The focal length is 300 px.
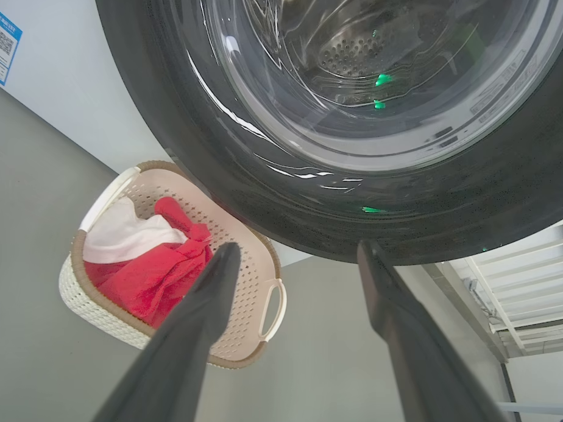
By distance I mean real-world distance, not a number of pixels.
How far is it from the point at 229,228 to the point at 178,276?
0.176 meters

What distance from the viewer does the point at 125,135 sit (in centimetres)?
50.2

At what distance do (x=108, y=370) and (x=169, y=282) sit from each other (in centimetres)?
17.3

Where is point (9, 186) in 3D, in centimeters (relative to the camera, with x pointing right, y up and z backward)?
(-35.3, 3.2, -39.6)

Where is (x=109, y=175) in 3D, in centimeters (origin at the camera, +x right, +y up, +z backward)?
(-28.2, 5.9, -50.8)

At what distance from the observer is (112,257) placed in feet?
1.243

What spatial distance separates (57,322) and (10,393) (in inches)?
3.45

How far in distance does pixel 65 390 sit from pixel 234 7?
50.8cm

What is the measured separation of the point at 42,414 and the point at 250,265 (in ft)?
1.143

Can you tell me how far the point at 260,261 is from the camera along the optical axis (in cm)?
56.7

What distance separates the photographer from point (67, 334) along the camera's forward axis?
39.3 cm

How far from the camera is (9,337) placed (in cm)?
34.6

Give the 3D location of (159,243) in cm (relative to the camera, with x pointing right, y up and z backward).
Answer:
(-15.9, -4.3, -39.9)

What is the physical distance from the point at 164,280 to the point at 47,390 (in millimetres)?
192

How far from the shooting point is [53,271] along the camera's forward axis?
15.95 inches

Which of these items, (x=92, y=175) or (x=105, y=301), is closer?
(x=105, y=301)

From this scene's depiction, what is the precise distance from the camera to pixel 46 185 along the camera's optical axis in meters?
0.431

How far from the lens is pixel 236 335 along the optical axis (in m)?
0.503

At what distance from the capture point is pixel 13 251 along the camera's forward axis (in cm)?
37.7
